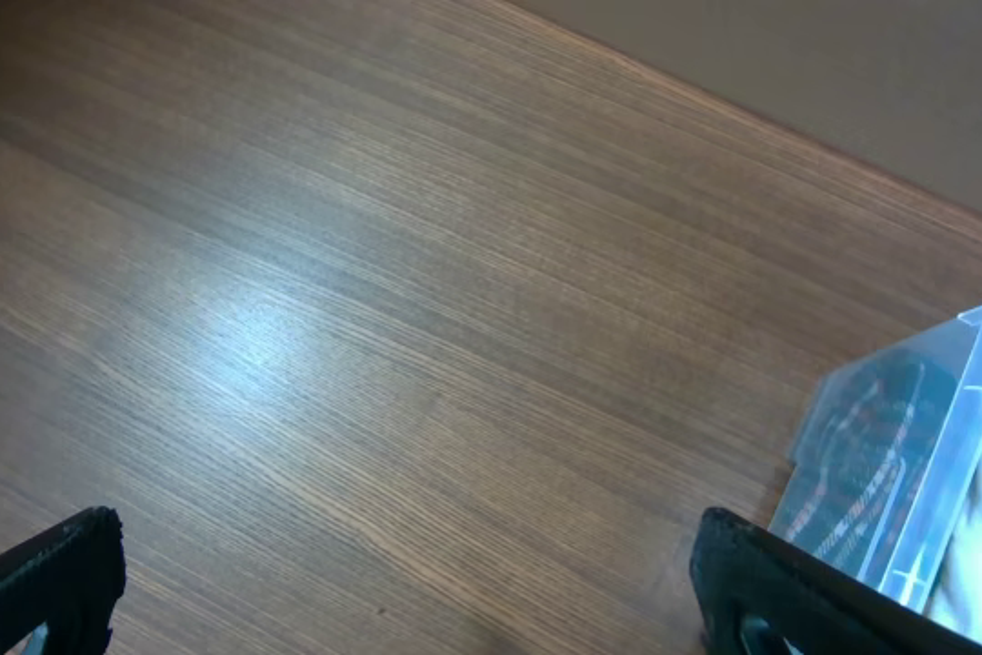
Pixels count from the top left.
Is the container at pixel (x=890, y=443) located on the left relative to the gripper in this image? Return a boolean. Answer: false
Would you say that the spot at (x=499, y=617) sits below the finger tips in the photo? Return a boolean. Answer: True.
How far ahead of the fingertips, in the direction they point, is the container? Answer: Estimated 14.6 cm.
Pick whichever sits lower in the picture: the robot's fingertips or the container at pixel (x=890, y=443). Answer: The robot's fingertips are lower in the picture.
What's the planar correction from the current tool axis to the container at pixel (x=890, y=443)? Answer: It's 21.8 cm to the right and 9.2 cm down.
